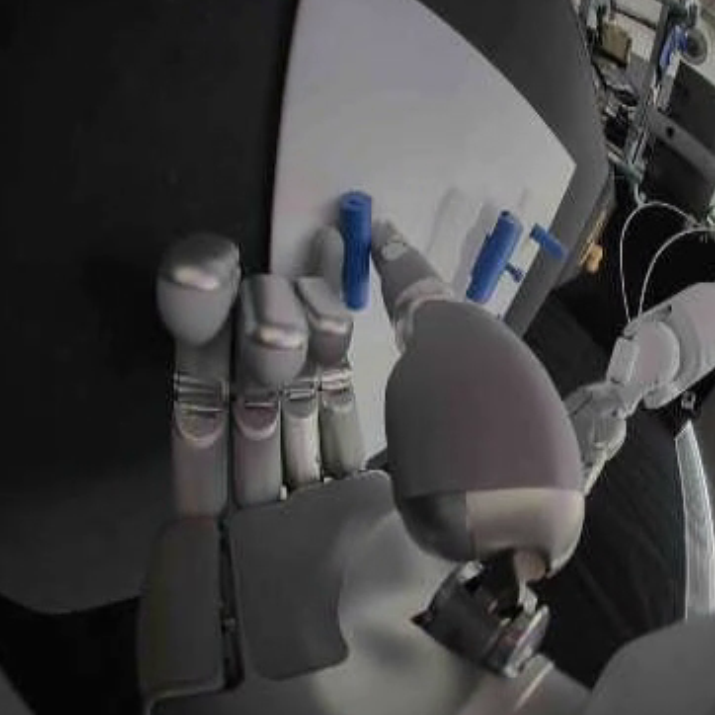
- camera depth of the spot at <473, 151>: 13.3 centimeters
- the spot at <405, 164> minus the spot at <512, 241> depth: -4.3 centimeters
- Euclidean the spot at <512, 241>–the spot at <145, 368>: 23.5 centimeters
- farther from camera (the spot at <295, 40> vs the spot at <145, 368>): The spot at <145, 368>
